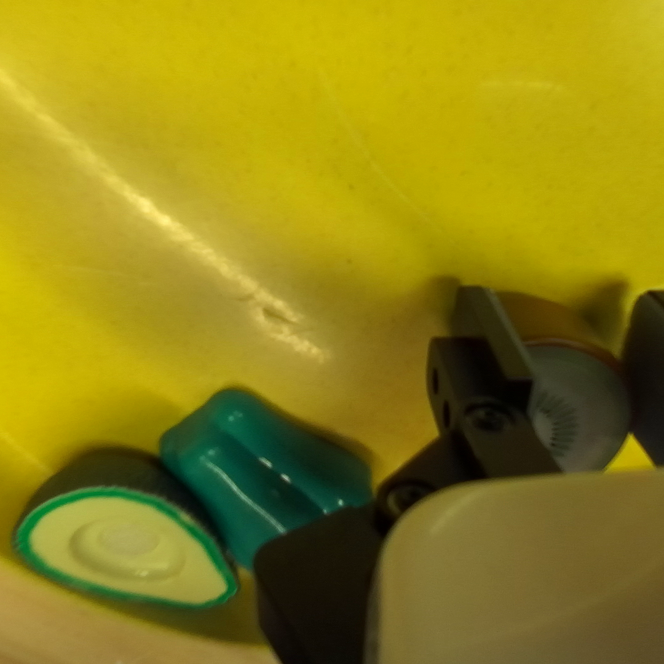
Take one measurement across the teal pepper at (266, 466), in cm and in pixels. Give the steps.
Physical span ≈ 3.5 cm
Endpoints: (208, 510), (311, 433)
Span in the image = √((311 - 208)² + (510 - 433)²) = 129 px
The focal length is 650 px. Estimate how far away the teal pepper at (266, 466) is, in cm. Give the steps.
Depth = focal length × physical span / span in the image = 650 × 3.5 / 129 = 17.6 cm
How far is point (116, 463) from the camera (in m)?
0.171
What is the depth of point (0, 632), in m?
0.240
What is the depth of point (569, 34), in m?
0.129
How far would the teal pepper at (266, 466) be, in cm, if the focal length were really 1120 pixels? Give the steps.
Depth = focal length × physical span / span in the image = 1120 × 3.5 / 129 = 30.4 cm
